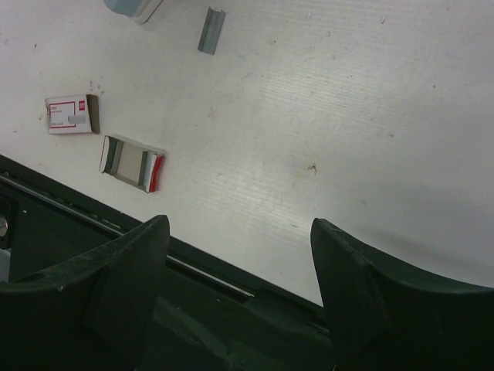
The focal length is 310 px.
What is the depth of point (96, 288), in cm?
7.5
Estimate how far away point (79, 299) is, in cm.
6.8
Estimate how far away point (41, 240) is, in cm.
37.3
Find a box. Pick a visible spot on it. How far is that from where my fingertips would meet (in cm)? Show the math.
Where the fingertips would meet: pixel (239, 222), depth: about 14.9 cm
Box: pixel (72, 115), depth: about 31.5 cm
Forward = object depth - fingertip depth = 31.5 - 14.9 = 16.6 cm
Right of the fingertips: about -17.8 cm
Down from the fingertips: about -9.1 cm
Distance = sqrt(forward^2 + right^2 + down^2) = sqrt(16.6^2 + (-17.8)^2 + (-9.1)^2) = 26.0 cm
